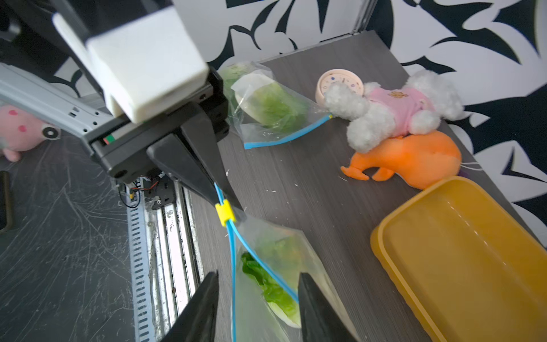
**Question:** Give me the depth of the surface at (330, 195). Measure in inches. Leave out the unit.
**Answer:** 17.8

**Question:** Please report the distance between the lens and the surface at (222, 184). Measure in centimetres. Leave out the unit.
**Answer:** 14.1

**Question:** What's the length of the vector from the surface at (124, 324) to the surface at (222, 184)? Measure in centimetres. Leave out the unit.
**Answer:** 43.8

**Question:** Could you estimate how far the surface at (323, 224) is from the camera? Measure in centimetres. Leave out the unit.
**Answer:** 43.0

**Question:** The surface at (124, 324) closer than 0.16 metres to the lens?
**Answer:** No

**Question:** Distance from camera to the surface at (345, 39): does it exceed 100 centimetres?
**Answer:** No

